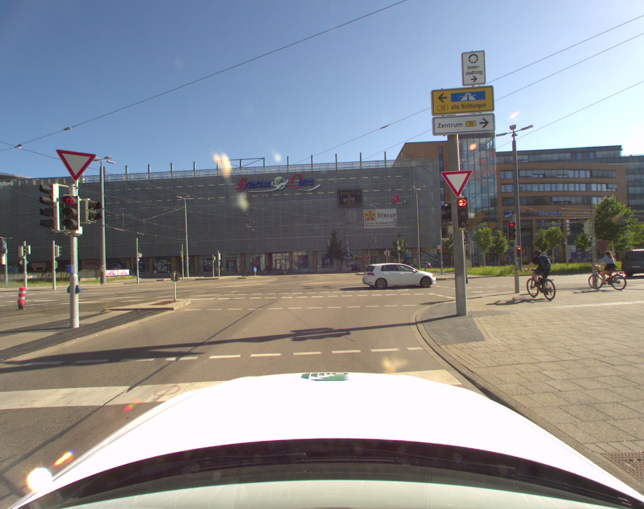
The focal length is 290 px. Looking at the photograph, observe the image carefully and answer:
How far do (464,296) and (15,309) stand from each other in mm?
17997

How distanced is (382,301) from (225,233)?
5792 centimetres

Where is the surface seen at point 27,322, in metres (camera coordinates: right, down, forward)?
(-8.08, 1.85, 7.84)

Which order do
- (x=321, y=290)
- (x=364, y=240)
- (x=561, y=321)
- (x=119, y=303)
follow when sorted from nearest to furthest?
(x=561, y=321), (x=119, y=303), (x=321, y=290), (x=364, y=240)

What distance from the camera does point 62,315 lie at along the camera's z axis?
29.7 feet

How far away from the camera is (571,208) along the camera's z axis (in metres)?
67.8

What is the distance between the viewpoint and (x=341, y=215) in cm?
6293

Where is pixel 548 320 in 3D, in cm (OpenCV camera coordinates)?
(518, 149, 660)

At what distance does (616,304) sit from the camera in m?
8.32

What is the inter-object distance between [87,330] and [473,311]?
1011 cm

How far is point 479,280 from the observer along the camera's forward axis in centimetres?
2049

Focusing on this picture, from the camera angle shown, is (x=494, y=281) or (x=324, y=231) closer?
(x=494, y=281)

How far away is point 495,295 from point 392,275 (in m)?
5.25

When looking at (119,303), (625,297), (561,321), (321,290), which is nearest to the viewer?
(561,321)

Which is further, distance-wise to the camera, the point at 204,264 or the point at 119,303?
the point at 204,264

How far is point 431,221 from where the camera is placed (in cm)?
6186

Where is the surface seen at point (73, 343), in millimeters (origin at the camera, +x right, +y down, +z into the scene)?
(-4938, 1735, 5672)

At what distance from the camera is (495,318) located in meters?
7.16

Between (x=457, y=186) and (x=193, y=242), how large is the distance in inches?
2563

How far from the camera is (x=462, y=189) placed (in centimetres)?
805

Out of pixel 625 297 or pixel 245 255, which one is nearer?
pixel 625 297

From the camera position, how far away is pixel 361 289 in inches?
627

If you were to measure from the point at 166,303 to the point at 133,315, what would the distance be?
7.23 feet
